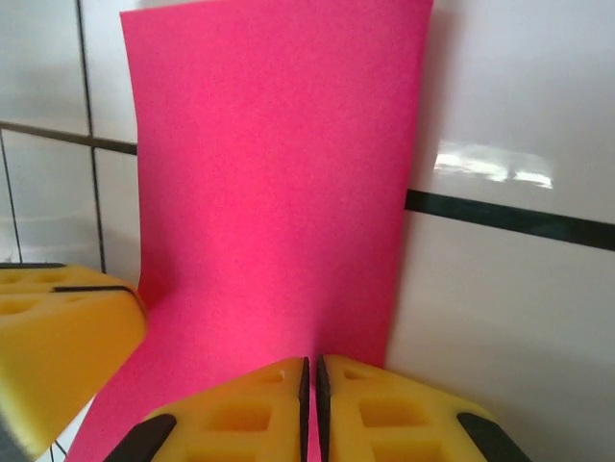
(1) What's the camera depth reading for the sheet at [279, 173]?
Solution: approximately 86 mm
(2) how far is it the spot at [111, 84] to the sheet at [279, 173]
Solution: approximately 80 mm
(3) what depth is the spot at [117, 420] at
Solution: approximately 151 mm
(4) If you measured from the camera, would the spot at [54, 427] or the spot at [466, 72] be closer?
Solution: the spot at [466, 72]
